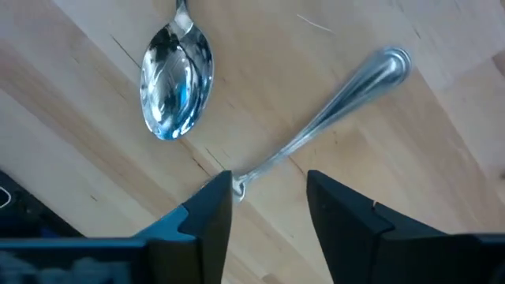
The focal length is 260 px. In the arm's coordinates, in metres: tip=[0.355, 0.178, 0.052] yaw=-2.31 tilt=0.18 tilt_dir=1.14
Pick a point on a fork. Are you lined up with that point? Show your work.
Fork: pixel (316, 126)
Spot straight below the gripper: (284, 130)
Error right in the picture: about 0.019 m
Error up in the picture: about 0.004 m
Picture right, in the arm's axes = (cos(yaw), sin(yaw)) = (cos(-2.31), sin(-2.31)) = (-0.674, -0.739)
Picture up, in the arm's axes = (-sin(yaw), cos(yaw)) = (0.739, -0.674)
Move = error right * picture right + error up * picture up = 0.019 * (-0.674, -0.739) + 0.004 * (0.739, -0.674) = (-0.010, -0.017) m
Goal = tip + move = (0.355, 0.178) + (-0.010, -0.017) = (0.345, 0.161) m
Length of the move = sqrt((-0.010)^2 + (-0.017)^2) = 0.01972 m
Lined up (within 0.02 m)? 0.01972 < 0.02, so yes
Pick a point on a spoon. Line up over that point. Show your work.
Spoon: pixel (175, 79)
Spot straight below the gripper: (284, 130)
Error right in the picture: about -0.061 m
Error up in the picture: about 0.035 m
Picture right, in the arm's axes = (cos(yaw), sin(yaw)) = (cos(-2.31), sin(-2.31)) = (-0.674, -0.739)
Picture up, in the arm's axes = (-sin(yaw), cos(yaw)) = (0.739, -0.674)
Move = error right * picture right + error up * picture up = -0.061 * (-0.674, -0.739) + 0.035 * (0.739, -0.674) = (0.067, 0.021) m
Goal = tip + move = (0.355, 0.178) + (0.067, 0.021) = (0.422, 0.199) m
Length of the move = sqrt(0.067^2 + 0.021^2) = 0.070 m
Lined up to begin with (within 0.02 m)? 0.070 >= 0.02, so no
